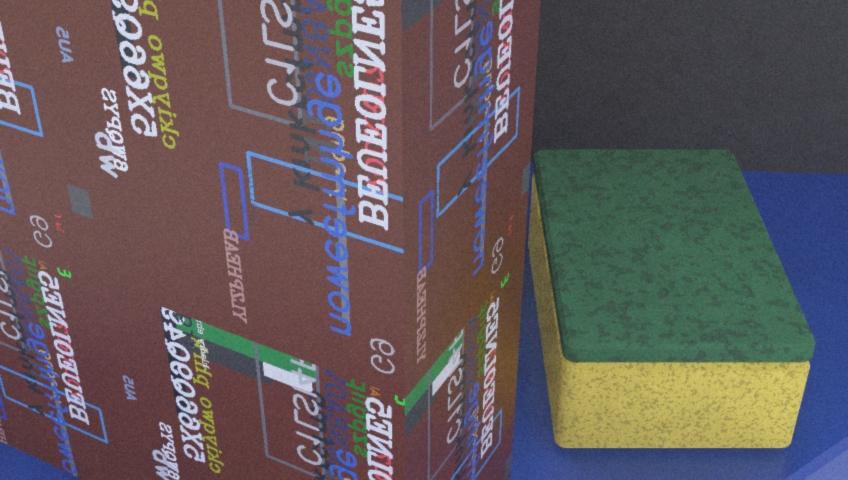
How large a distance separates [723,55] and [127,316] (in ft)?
0.749

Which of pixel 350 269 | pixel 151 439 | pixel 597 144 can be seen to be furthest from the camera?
pixel 597 144

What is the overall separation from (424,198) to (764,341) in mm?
119

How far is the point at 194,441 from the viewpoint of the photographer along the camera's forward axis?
0.254 metres

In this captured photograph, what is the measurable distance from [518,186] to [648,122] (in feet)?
0.586

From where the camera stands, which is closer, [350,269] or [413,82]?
[413,82]

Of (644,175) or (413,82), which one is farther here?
(644,175)

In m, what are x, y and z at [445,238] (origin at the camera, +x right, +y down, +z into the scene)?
(0.004, 0.000, 0.209)

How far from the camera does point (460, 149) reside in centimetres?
20.3

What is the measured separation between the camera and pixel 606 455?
0.970 feet

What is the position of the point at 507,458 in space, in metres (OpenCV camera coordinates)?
(0.020, 0.053, 0.282)

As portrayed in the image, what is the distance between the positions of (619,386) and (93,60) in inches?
5.79

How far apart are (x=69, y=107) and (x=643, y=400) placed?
152 mm

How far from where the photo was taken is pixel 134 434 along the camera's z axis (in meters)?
0.265

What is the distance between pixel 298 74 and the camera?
0.608 feet

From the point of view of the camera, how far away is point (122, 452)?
0.271 meters

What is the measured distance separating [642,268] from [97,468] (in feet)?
0.475

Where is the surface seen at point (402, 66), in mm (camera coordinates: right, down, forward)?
(-3, -26, 175)

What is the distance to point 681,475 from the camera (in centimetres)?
29.0

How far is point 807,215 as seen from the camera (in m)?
0.387

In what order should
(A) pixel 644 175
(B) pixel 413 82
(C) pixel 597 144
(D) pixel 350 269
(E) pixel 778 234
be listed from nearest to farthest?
(B) pixel 413 82 → (D) pixel 350 269 → (A) pixel 644 175 → (E) pixel 778 234 → (C) pixel 597 144

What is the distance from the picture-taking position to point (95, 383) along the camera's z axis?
0.262 meters

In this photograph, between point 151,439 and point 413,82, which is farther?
point 151,439
